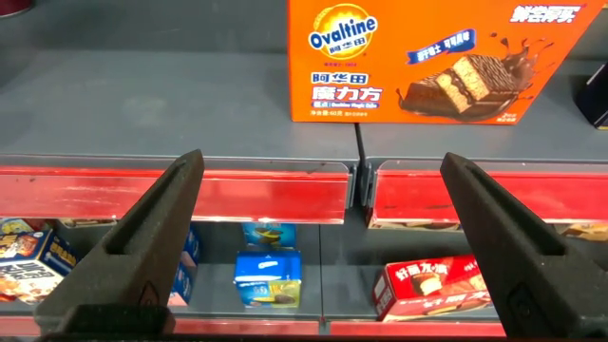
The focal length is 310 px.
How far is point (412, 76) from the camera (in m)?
0.208
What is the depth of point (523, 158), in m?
0.217
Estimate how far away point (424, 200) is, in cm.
22.5
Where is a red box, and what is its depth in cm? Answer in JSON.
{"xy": [432, 284], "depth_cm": 47.5}
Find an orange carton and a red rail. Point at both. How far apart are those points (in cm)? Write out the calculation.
Orange carton: pixel (432, 62), depth ≈ 19.9 cm
Red rail: pixel (266, 194), depth ≈ 22.3 cm
Difference across the image ≈ 14.0 cm
Depth difference = 22.3 - 19.9 = 2.4 cm
Distance = sqrt(difference across the image^2 + depth difference^2) = sqrt(14.0^2 + 2.4^2) = 14.2 cm
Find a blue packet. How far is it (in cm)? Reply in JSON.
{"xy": [269, 278], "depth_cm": 46.7}
